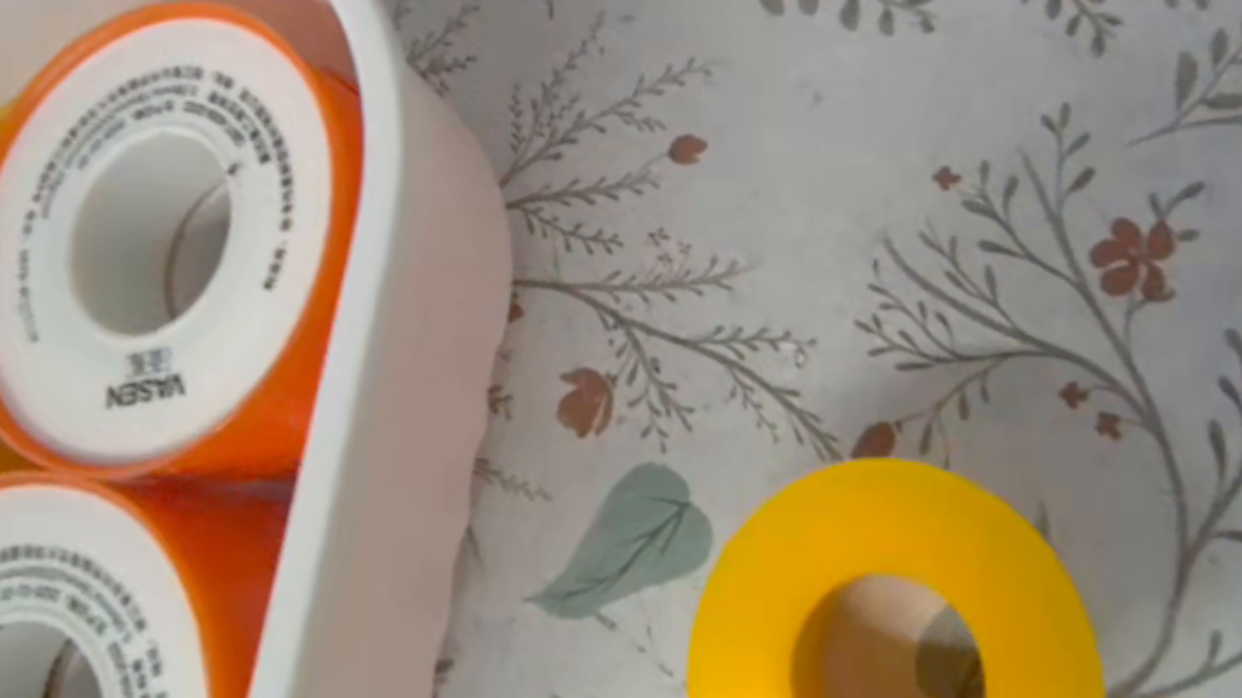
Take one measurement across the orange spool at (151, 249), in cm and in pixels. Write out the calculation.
Real size ≈ 7.2 cm
Endpoints: (106, 475), (200, 6)
Size in pixels = √((200 - 106)² + (475 - 6)²) = 478 px
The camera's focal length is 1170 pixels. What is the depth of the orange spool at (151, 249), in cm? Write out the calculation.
Depth = focal length × real size / size in pixels = 1170 × 7.2 / 478 = 17.6 cm
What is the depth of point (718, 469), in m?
0.203
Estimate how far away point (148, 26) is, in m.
0.197
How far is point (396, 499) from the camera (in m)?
0.171
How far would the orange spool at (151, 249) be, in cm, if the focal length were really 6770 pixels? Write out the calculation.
Depth = focal length × real size / size in pixels = 6770 × 7.2 / 478 = 102.0 cm
